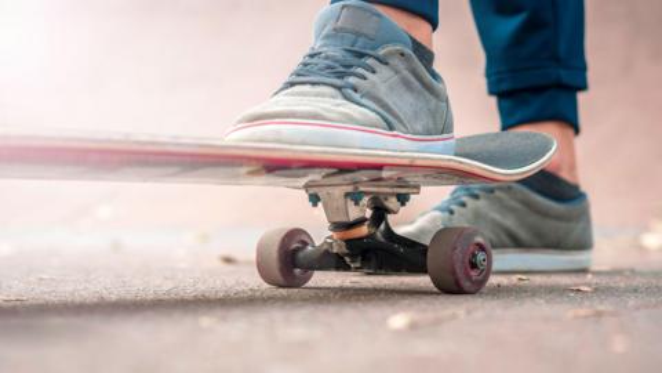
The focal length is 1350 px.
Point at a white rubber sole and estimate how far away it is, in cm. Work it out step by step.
Position in the image: (338, 137)
Opposite edges: (231, 129), (454, 145)
Apparent span = √((454 − 231)² + (145 − 129)²) = 224 px
True span ≈ 18.5 cm
Depth = focal length × true span ÷ apparent span = 1350 × 18.5 ÷ 224 = 111.5 cm
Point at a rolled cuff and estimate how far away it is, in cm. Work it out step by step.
Position in the image: (537, 79)
Opposite edges: (487, 82), (585, 76)
Apparent span = √((585 − 487)² + (82 − 76)²) = 98 px
True span ≈ 11.1 cm
Depth = focal length × true span ÷ apparent span = 1350 × 11.1 ÷ 98 = 152.9 cm
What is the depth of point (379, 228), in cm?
124.4
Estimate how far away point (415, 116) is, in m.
1.20
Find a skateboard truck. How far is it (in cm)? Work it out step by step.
Position in the image: (374, 242)
Opposite edges: (264, 236), (490, 253)
Apparent span = √((490 − 264)² + (253 − 236)²) = 227 px
True span ≈ 20.7 cm
Depth = focal length × true span ÷ apparent span = 1350 × 20.7 ÷ 227 = 123.1 cm
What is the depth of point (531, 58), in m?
1.52
